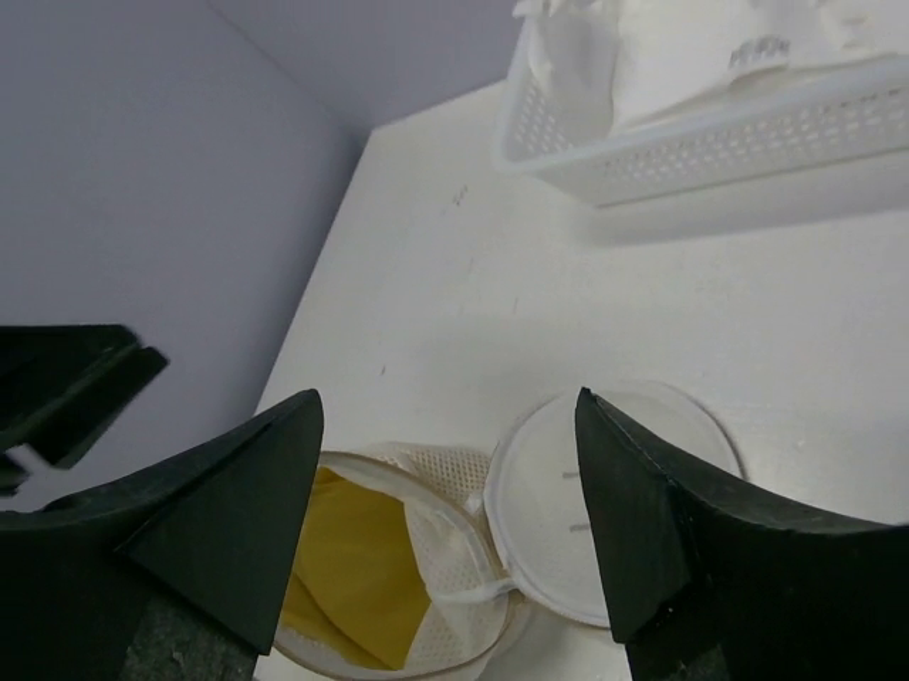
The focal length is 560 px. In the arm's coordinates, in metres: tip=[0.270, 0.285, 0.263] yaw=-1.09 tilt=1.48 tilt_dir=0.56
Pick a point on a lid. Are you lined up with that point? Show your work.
Lid: pixel (531, 495)
Spot straight below the gripper: (737, 561)
Offset right in the image ≈ -0.111 m
Offset up in the image ≈ 0.050 m
Image right, in the arm's axes = (cos(yaw), sin(yaw)) = (cos(-1.09), sin(-1.09)) = (0.462, -0.887)
Image up, in the arm's axes = (-sin(yaw), cos(yaw)) = (0.887, 0.462)
Move = offset right × image right + offset up × image up = -0.111 × (0.462, -0.887) + 0.050 × (0.887, 0.462) = (-0.007, 0.122) m
New position = tip + move = (0.270, 0.285) + (-0.007, 0.122) = (0.263, 0.407) m
Distance to move = √((-0.007)² + 0.122²) = 0.122 m
Lined up (within 0.02 m)? 0.122 ≥ 0.02, so no
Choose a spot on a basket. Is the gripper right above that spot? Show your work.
Basket: pixel (841, 114)
Spot straight below the gripper: (737, 561)
Offset right in the image ≈ 0.133 m
Offset up in the image ≈ 0.218 m
Image right, in the arm's axes = (cos(yaw), sin(yaw)) = (cos(-1.09), sin(-1.09)) = (0.462, -0.887)
Image up, in the arm's axes = (-sin(yaw), cos(yaw)) = (0.887, 0.462)
Move = offset right × image right + offset up × image up = 0.133 × (0.462, -0.887) + 0.218 × (0.887, 0.462) = (0.255, -0.017) m
New position = tip + move = (0.270, 0.285) + (0.255, -0.017) = (0.525, 0.268) m
Distance to move = √(0.255² + (-0.017)²) = 0.256 m
Lined up (within 0.02 m)? 0.256 ≥ 0.02, so no
